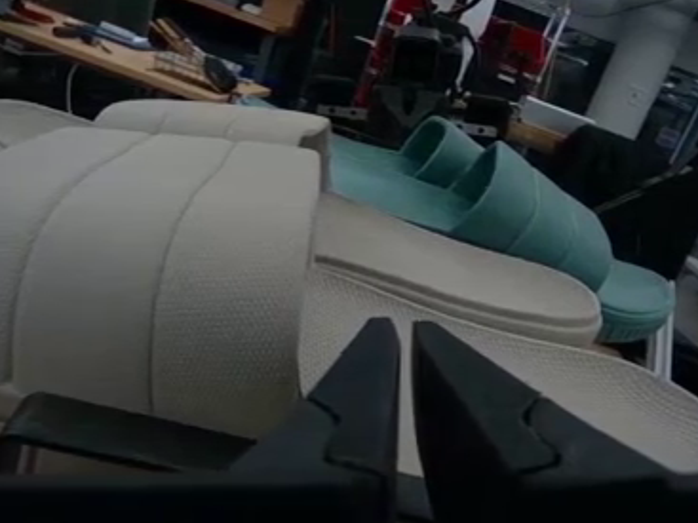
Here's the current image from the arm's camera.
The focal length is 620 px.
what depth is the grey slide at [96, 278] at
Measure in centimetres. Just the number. 10.9
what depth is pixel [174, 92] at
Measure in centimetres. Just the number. 218.0
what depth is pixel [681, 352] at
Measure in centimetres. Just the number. 82.8
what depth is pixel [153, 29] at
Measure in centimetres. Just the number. 316.0
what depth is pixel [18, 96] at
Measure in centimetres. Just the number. 269.5
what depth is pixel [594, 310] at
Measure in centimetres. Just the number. 24.7
